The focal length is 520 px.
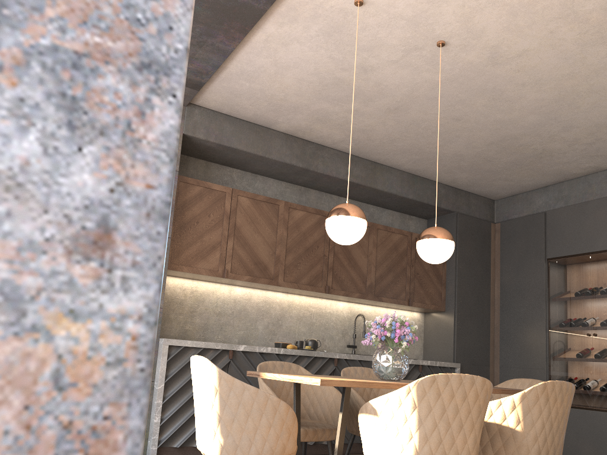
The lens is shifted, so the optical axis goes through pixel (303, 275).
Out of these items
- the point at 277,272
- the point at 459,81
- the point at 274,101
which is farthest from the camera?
the point at 277,272

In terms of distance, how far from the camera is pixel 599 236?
17.9 ft

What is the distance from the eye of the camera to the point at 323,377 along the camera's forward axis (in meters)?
2.75

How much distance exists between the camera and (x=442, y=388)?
83.6 inches

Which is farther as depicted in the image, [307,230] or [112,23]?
[307,230]

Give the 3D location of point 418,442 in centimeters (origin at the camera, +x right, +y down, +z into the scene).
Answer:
(47, 68, 212)

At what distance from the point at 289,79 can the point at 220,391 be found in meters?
2.81

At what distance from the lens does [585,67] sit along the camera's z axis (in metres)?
3.75

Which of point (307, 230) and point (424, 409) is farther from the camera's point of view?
point (307, 230)

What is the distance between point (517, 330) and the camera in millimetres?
6117

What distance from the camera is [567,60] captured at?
12.1ft

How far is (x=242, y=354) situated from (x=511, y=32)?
10.4 feet

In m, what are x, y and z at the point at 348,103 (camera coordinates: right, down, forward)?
(0.39, -1.48, 4.50)

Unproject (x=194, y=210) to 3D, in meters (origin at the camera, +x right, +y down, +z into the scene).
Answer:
(-0.98, -0.59, 4.74)

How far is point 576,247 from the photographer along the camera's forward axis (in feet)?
18.6

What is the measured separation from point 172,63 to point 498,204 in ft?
22.9

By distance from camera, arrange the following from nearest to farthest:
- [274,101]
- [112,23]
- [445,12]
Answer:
1. [112,23]
2. [445,12]
3. [274,101]

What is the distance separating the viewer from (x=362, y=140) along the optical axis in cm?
520

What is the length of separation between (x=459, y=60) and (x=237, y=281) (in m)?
2.66

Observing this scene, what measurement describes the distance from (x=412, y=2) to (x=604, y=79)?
1.71 meters

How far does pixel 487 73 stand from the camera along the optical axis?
3.91 metres

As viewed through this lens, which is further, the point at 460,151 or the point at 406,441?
the point at 460,151

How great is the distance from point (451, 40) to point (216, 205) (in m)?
2.42
